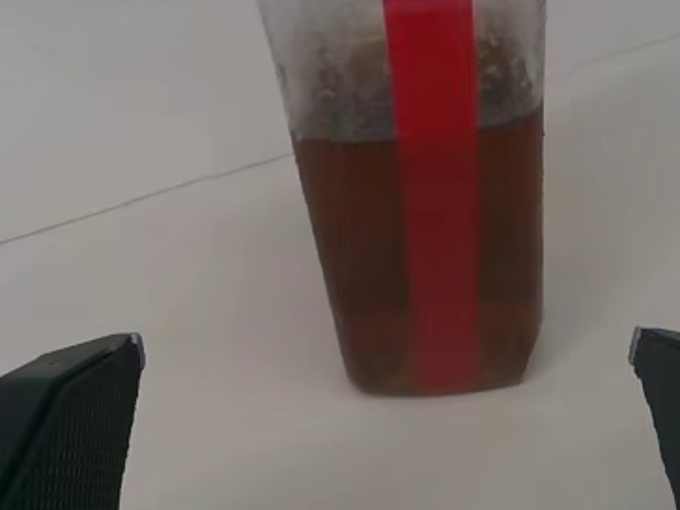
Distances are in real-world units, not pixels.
The distance of the spot at pixel (361, 32) from the spot at pixel (481, 458) is about 8.1 centimeters.
Measured in 3D, the distance from the spot at pixel (17, 372) to the spot at pixel (301, 83) is 7.5 centimeters.
Of the spot at pixel (60, 234) and the spot at pixel (303, 167), the one sitting further away is the spot at pixel (60, 234).
Seen from the camera, the spot at pixel (482, 213) lies at a depth of 13.8 centimeters.
The spot at pixel (301, 83) has a depth from the camera of 13.2 centimeters.
Depth comparison of the spot at pixel (361, 32) and the spot at pixel (17, 372): the farther is the spot at pixel (361, 32).
The actual distance between the spot at pixel (60, 234) and the spot at pixel (482, 213) is close to 14.4 centimeters.
The spot at pixel (481, 458) is at a depth of 14.1 centimeters.
